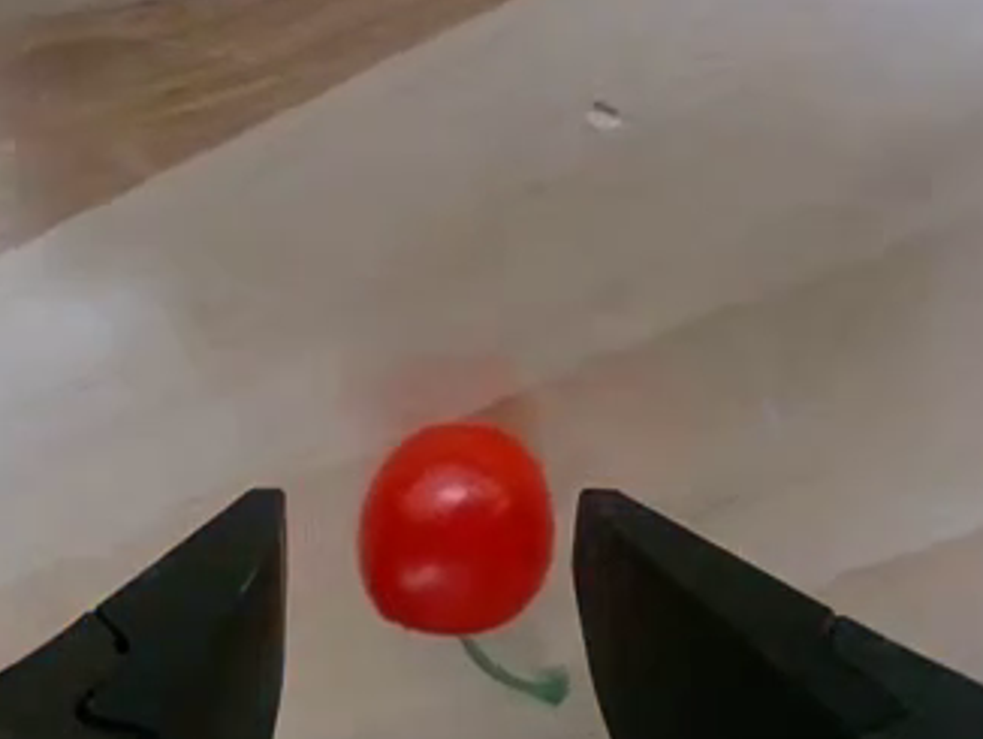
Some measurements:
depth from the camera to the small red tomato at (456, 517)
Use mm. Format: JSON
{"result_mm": 114}
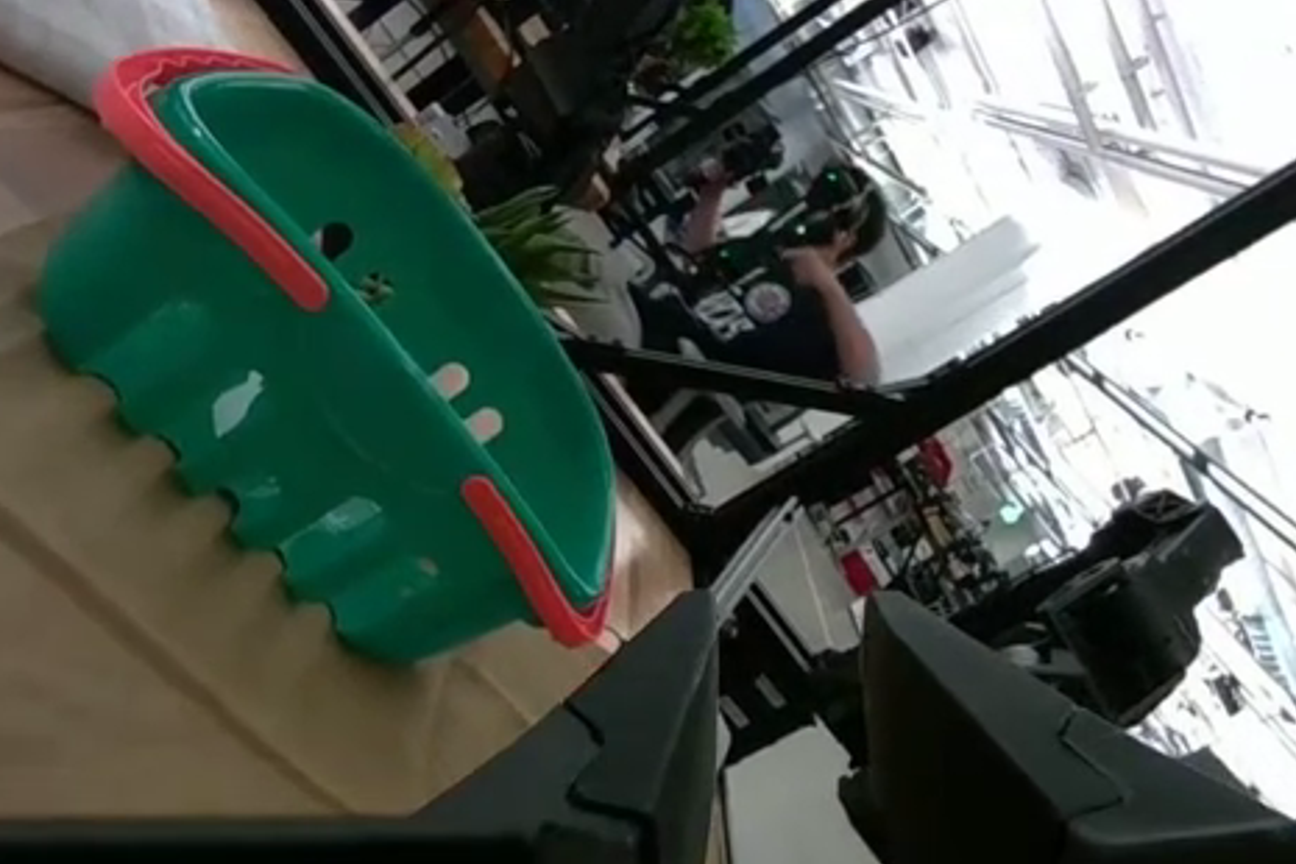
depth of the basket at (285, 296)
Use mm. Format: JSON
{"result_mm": 259}
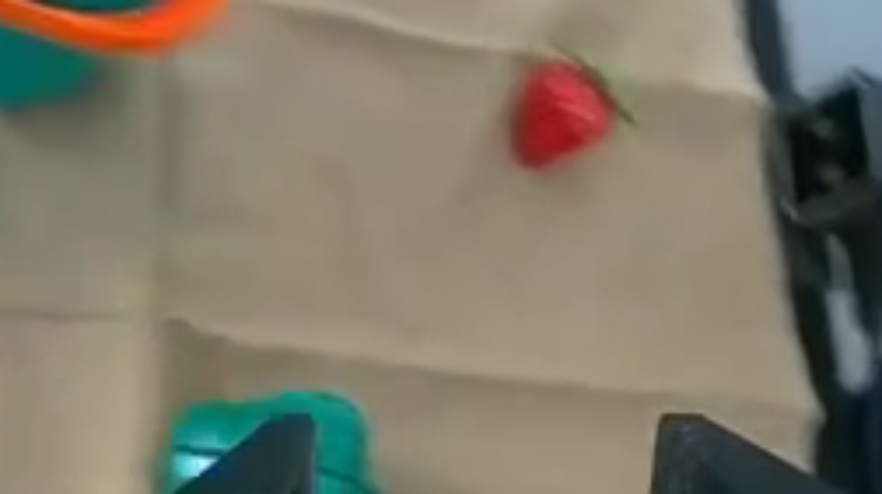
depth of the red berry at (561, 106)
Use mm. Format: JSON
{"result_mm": 376}
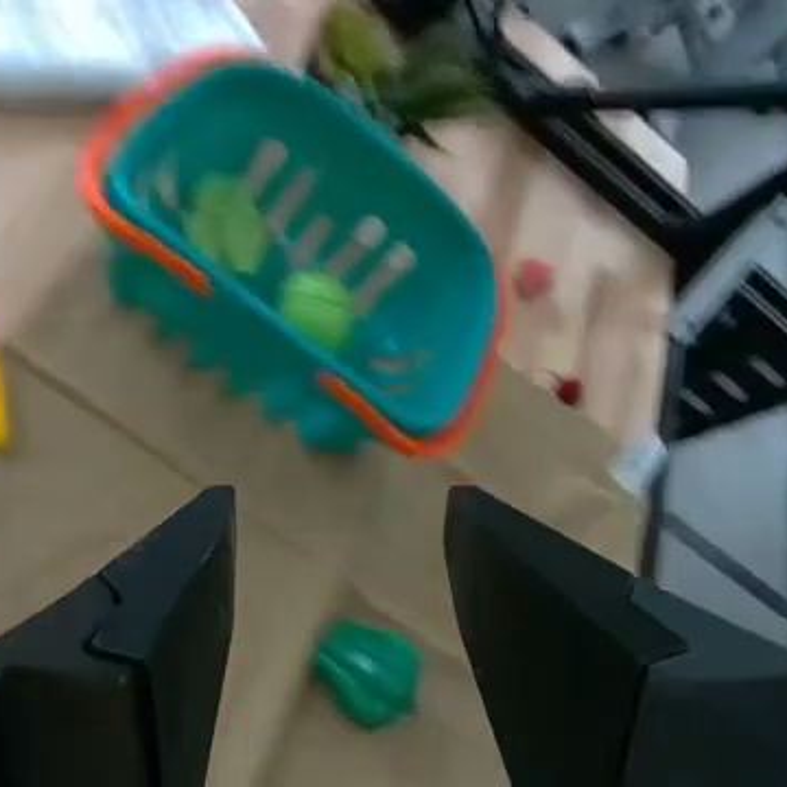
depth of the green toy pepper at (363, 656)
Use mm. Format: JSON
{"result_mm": 363}
